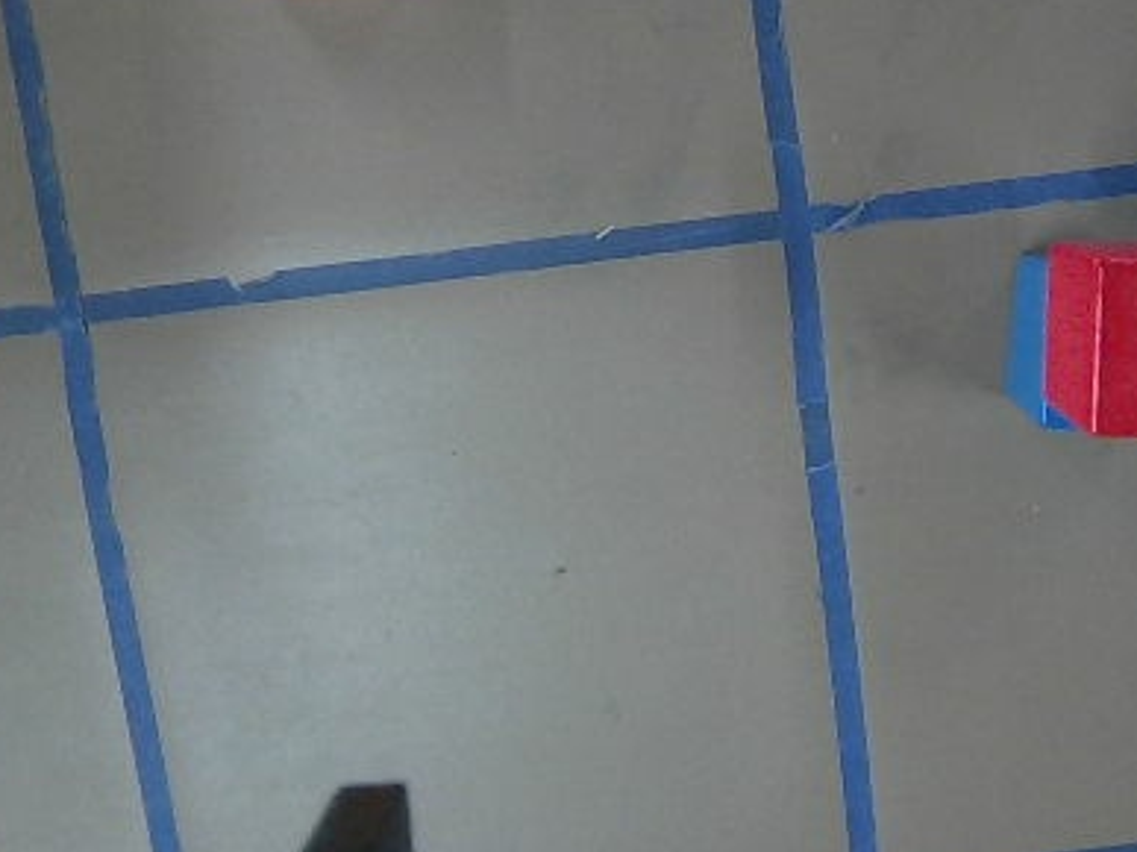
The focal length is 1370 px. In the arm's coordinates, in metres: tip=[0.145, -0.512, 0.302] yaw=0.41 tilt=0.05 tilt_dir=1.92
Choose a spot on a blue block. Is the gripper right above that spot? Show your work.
Blue block: pixel (1035, 271)
Spot straight below the gripper: (753, 427)
Gap right in the picture ≈ 0.090 m
Gap up in the picture ≈ 0.051 m
Picture right, in the arm's axes = (cos(yaw), sin(yaw)) = (cos(0.41), sin(0.41)) = (0.917, 0.399)
Picture up, in the arm's axes = (-sin(yaw), cos(yaw)) = (-0.399, 0.917)
Move = gap right × picture right + gap up × picture up = 0.090 × (0.917, 0.399) + 0.051 × (-0.399, 0.917) = (0.062, 0.083) m
Goal = tip + move = (0.145, -0.512) + (0.062, 0.083) = (0.207, -0.429) m
Length of the move = √(0.062² + 0.083²) = 0.104 m
Lined up (within 0.02 m)? 0.104 ≥ 0.02, so no
